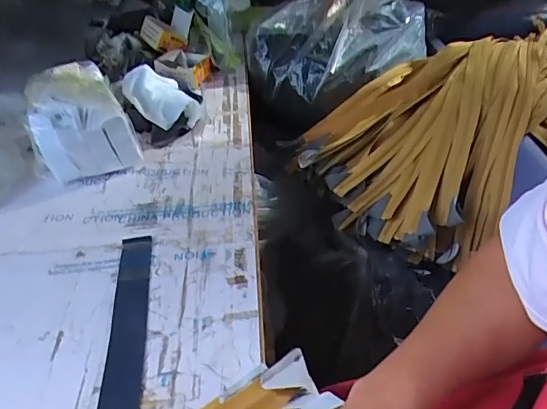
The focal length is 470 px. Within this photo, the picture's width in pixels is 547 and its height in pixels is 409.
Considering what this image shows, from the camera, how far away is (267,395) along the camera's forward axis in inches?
16.28

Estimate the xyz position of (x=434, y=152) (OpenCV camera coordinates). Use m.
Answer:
(0.285, -0.092, 0.839)

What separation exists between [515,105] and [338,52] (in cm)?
34.5

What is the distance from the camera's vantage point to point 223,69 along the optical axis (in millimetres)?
958

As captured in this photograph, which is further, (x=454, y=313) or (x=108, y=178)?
(x=108, y=178)

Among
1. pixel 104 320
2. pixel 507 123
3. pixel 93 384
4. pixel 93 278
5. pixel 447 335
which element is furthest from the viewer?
pixel 507 123

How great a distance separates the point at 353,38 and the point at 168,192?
516 millimetres

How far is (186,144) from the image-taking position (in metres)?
0.759

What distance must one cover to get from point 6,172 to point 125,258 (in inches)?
10.30

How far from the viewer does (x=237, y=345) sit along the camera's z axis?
0.483 metres

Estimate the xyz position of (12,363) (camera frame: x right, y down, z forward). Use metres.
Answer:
(-0.267, 0.163, 0.485)

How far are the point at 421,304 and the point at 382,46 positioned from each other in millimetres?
506

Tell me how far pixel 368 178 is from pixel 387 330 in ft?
0.857

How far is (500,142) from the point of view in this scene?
0.783 meters

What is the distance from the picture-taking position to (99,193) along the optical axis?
2.244ft

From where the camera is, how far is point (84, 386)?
1.497ft

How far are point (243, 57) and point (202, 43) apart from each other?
0.100 metres

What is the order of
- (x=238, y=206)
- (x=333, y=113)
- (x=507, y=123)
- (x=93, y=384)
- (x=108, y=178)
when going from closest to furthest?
1. (x=93, y=384)
2. (x=238, y=206)
3. (x=108, y=178)
4. (x=507, y=123)
5. (x=333, y=113)

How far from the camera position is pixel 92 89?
0.712 m

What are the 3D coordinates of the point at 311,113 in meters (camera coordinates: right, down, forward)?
(0.075, -0.179, 0.937)

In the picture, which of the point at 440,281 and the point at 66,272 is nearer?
the point at 66,272

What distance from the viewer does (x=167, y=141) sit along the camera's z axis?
76.0cm

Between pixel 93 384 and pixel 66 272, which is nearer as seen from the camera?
pixel 93 384
